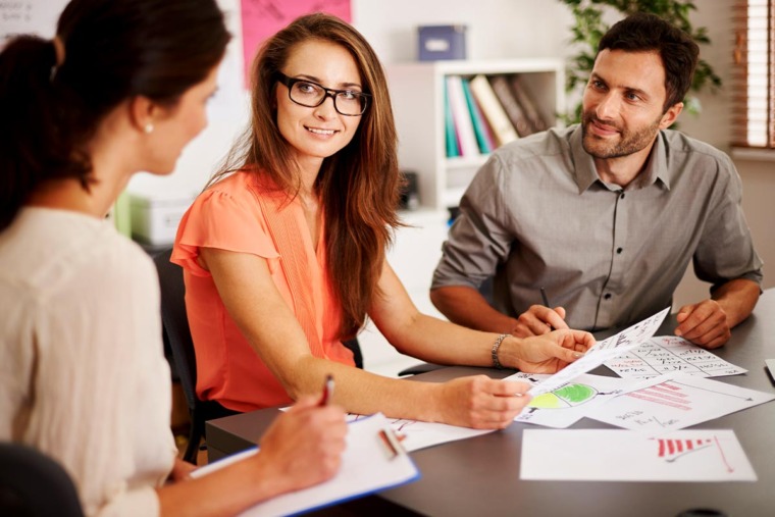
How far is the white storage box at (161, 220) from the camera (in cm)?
346.9
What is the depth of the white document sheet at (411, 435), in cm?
141.4
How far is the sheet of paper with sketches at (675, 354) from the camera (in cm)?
180.3
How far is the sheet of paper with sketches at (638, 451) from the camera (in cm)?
131.5
